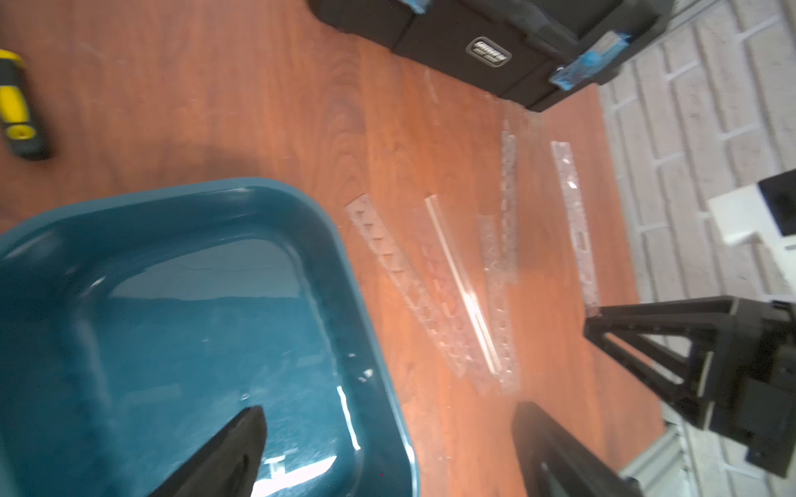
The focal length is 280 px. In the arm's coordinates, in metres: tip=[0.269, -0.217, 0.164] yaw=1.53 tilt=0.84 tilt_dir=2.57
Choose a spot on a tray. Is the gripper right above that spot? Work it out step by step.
Tray: at (183, 304)
Going straight down, the gripper lands at: (299, 363)
Gap right in the picture ≈ -0.080 m
Gap up in the picture ≈ 0.041 m
Picture right, in the arm's axes = (cos(yaw), sin(yaw)) = (cos(1.53), sin(1.53)) = (0.041, 0.999)
Picture up, in the arm's axes = (-sin(yaw), cos(yaw)) = (-0.999, 0.041)
Move = gap right * picture right + gap up * picture up = -0.080 * (0.041, 0.999) + 0.041 * (-0.999, 0.041) = (-0.044, -0.078) m
Goal = tip + move = (0.269, -0.217) + (-0.044, -0.078) = (0.225, -0.295) m
Length of the move = sqrt((-0.044)^2 + (-0.078)^2) = 0.090 m
Lined up (within 0.02 m)? 0.090 >= 0.02, so no
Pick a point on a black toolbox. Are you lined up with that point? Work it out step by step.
Black toolbox: at (501, 44)
Going straight down, the gripper lands at: (299, 363)
Gap right in the picture ≈ 0.180 m
Gap up in the picture ≈ 0.314 m
Picture right, in the arm's axes = (cos(yaw), sin(yaw)) = (cos(1.53), sin(1.53)) = (0.041, 0.999)
Picture up, in the arm's axes = (-sin(yaw), cos(yaw)) = (-0.999, 0.041)
Move = gap right * picture right + gap up * picture up = 0.180 * (0.041, 0.999) + 0.314 * (-0.999, 0.041) = (-0.306, 0.193) m
Goal = tip + move = (0.269, -0.217) + (-0.306, 0.193) = (-0.037, -0.024) m
Length of the move = sqrt((-0.306)^2 + 0.193^2) = 0.362 m
Lined up (within 0.02 m)? 0.362 >= 0.02, so no
